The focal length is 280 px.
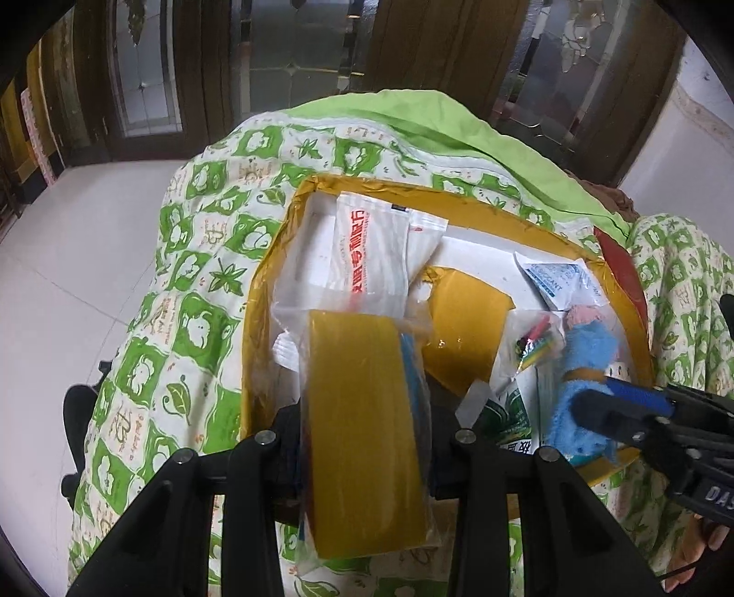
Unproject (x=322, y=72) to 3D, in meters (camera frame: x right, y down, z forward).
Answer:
(-0.142, -0.785, 0.682)

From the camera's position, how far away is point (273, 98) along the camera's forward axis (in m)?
0.776

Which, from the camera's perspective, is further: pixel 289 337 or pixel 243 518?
pixel 289 337

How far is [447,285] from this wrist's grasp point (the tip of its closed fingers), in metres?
0.072

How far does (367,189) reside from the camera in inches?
7.00

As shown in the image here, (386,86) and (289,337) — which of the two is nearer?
(289,337)

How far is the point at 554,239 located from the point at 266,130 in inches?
11.05

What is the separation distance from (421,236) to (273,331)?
104 millimetres

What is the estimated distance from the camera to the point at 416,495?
64mm

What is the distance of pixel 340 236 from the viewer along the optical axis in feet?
0.518

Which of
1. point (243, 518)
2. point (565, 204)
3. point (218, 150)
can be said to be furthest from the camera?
point (565, 204)

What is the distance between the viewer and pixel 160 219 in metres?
0.231

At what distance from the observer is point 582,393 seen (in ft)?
0.338

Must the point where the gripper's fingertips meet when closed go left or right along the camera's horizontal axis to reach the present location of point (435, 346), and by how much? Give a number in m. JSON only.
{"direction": "right", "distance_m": 0.035}

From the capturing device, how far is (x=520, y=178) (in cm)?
24.3

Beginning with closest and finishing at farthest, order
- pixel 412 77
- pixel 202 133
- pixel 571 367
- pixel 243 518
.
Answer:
pixel 243 518 → pixel 571 367 → pixel 412 77 → pixel 202 133

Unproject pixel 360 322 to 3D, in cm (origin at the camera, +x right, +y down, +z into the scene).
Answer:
(-0.2, 0.5, 10.2)

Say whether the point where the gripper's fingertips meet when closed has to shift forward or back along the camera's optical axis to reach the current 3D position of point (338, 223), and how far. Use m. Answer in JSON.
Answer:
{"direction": "forward", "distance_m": 0.034}

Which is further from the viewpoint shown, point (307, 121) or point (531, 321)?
point (307, 121)

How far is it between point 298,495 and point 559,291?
0.218 m

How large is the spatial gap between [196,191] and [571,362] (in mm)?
310

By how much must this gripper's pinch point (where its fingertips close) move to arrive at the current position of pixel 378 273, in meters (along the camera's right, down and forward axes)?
(0.007, -0.052, 0.006)

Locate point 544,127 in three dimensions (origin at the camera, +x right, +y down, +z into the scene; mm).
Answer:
(605, -614, 663)

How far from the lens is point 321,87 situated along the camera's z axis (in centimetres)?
72.9

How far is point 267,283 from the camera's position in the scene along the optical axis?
0.410 ft

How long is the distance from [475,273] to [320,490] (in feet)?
0.605

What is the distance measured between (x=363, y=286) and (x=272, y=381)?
0.198 feet
